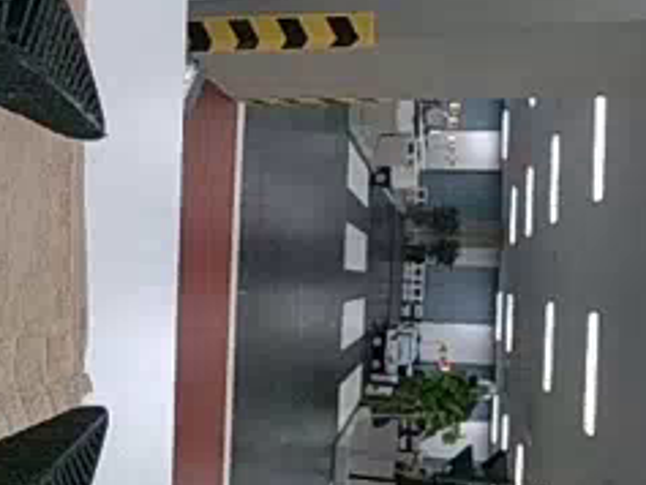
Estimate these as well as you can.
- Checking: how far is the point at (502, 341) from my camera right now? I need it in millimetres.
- It's roughly 11142 millimetres from the lens.
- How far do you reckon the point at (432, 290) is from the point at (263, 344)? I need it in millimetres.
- They're about 8328 millimetres apart.
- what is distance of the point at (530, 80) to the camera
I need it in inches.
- 100.2 inches from the camera.
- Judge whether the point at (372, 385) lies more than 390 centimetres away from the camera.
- Yes
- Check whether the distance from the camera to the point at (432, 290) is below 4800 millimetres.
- No
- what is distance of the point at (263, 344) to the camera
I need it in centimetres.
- It's about 375.8 centimetres away.
